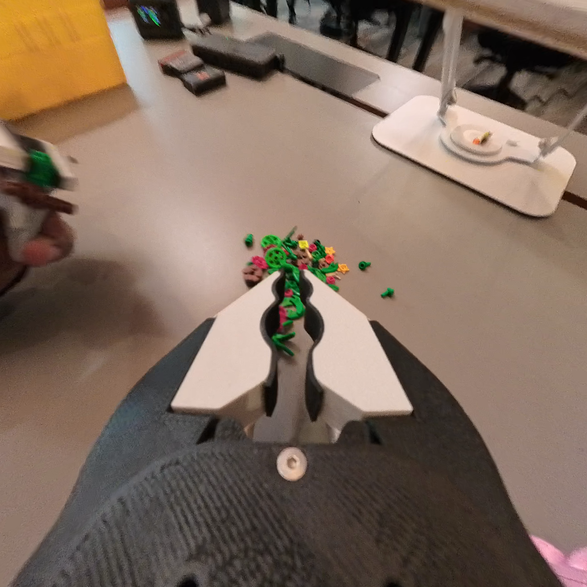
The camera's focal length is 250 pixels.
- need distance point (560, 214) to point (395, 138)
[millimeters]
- 203 mm
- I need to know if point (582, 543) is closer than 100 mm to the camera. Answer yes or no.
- No
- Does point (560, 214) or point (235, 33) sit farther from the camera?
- Point (235, 33)
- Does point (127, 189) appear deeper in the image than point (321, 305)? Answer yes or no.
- Yes
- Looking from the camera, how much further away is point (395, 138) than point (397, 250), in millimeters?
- 86 mm
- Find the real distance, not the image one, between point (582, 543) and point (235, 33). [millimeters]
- 768 mm
